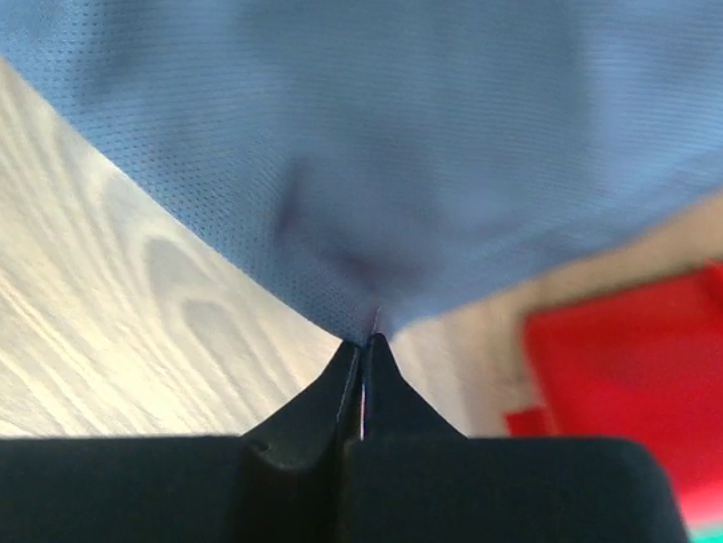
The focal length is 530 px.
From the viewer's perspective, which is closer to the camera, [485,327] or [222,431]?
[485,327]

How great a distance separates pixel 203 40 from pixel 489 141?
0.231 feet

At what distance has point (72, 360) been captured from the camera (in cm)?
17.0

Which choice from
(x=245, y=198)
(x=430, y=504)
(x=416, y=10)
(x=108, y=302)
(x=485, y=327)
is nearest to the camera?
(x=430, y=504)

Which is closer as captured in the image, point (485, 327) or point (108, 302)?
point (108, 302)

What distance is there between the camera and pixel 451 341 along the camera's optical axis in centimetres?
18.0

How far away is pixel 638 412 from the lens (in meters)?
0.129

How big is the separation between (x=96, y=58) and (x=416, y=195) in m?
0.079

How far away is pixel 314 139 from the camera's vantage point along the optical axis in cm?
12.9

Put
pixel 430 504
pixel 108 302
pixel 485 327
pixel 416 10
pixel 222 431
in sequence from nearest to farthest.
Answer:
1. pixel 430 504
2. pixel 416 10
3. pixel 108 302
4. pixel 485 327
5. pixel 222 431

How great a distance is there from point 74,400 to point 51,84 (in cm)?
11.3

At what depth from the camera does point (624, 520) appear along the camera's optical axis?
3.0 cm

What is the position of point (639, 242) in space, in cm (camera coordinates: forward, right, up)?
(15.7, 8.6, 0.9)

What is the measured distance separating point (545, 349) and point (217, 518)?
0.144 meters

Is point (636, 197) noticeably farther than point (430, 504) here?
Yes

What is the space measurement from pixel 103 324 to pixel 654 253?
6.75 inches

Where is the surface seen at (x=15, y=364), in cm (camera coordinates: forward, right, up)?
(16.9, -10.9, -2.9)

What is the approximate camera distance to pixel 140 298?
0.512 feet

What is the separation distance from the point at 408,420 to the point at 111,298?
0.107m

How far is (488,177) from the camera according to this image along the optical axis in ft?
0.454

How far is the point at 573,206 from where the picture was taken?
146 mm

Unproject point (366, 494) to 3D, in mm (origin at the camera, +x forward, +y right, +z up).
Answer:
(32, 0, -14)

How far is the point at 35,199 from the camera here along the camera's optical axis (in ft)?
0.434
